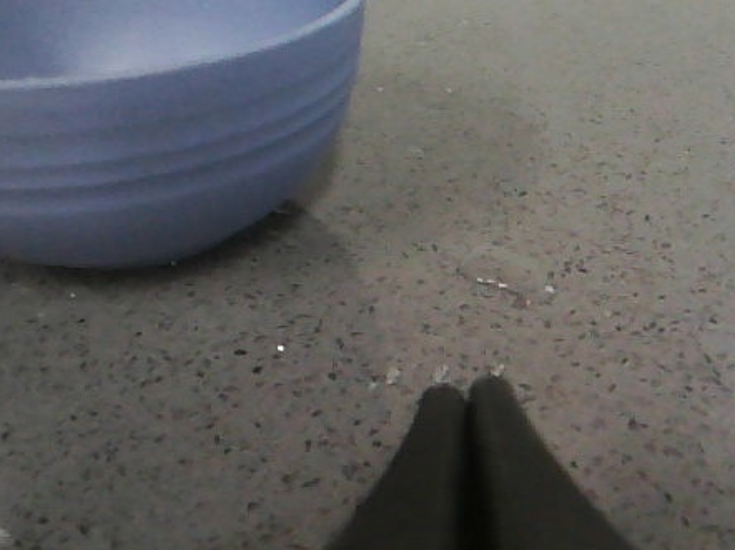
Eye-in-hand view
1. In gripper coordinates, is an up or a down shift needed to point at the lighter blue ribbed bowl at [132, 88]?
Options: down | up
up
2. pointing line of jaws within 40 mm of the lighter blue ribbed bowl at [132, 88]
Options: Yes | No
No
